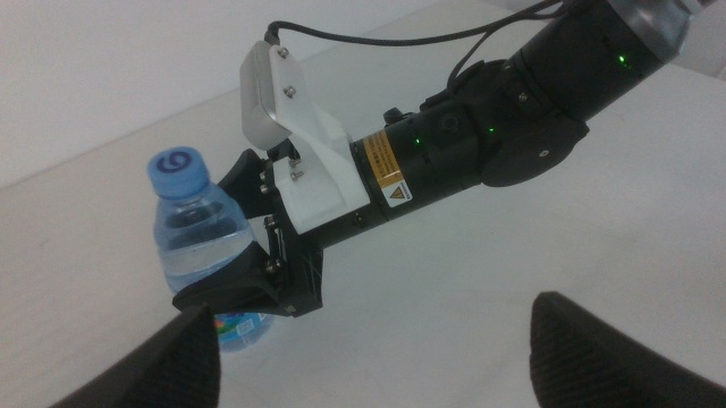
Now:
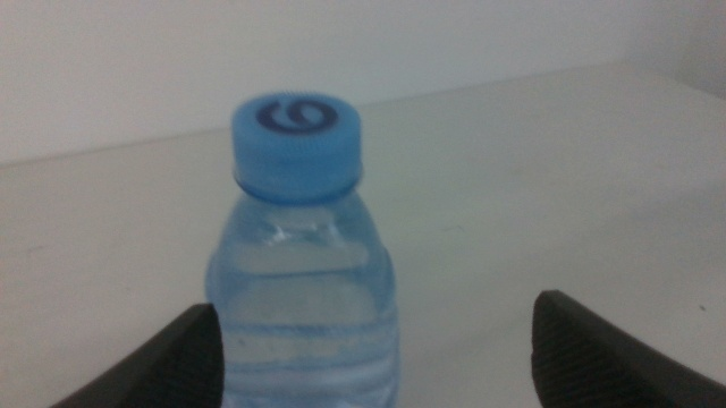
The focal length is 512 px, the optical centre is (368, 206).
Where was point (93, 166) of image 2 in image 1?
[57, 182]
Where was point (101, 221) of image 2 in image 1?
[80, 221]
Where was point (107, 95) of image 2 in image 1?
[50, 129]
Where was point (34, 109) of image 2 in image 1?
[1, 153]
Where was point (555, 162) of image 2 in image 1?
[393, 96]
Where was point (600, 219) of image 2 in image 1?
hidden
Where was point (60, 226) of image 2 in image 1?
[54, 231]
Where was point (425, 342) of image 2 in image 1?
hidden
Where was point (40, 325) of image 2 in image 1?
[70, 293]
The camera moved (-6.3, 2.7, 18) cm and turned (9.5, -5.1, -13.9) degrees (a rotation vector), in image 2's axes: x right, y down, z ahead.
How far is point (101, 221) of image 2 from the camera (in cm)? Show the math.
Match in image 1: (80, 221)
Lens distortion: small
With the camera's turn undone = (80, 221) rotated by (-9.5, 5.1, 13.9) degrees = (130, 241)
Parallax in x = 130 - 101 = 29 px
Pixels from centre = 130 - 368 = -238 px
Depth = (focal length * move right - pixels from centre * move ahead) / parallax = (512 * (-6.3) - (-238) * 18) / 29 = (-3225.6 - (-4284)) / 29 = 1058.4 / 29 = 36.5 cm
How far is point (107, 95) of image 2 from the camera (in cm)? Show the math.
Match in image 1: (50, 129)
Lens distortion: small
With the camera's turn undone = (50, 129) rotated by (-9.5, 5.1, 13.9) degrees = (131, 152)
Parallax in y = 152 - 95 = 57 px
Pixels from centre = 152 - 206 = -54 px
Depth = (focal length * move down - pixels from centre * move ahead) / parallax = (512 * 2.7 - (-54) * 18) / 57 = (1382.4 - (-972)) / 57 = 2354.4 / 57 = 41.3 cm
